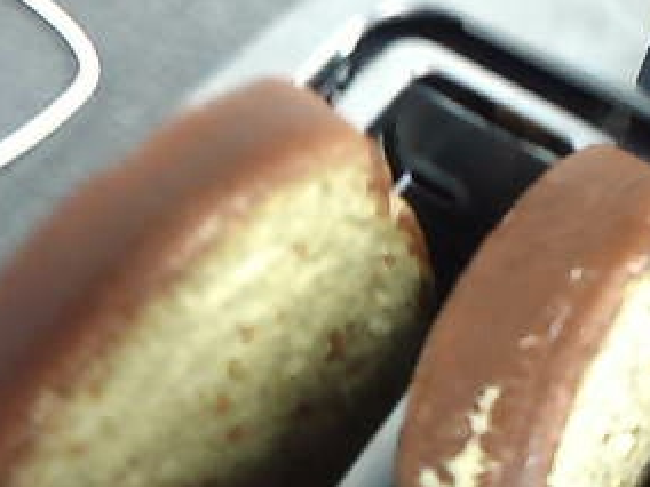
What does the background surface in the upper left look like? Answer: It is a plain grey surface with a white cord-like loop on it.
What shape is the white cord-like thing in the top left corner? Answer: A curved loop or arc
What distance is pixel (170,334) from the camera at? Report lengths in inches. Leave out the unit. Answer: 5.3
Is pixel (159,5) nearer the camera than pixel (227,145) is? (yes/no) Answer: No.
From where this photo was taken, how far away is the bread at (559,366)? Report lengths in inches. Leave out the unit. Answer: 4.2
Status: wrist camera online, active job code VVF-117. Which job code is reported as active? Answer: VVF-117
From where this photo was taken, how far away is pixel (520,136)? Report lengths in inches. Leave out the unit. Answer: 7.8
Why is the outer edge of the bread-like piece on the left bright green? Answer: It isn't green; it's brown.
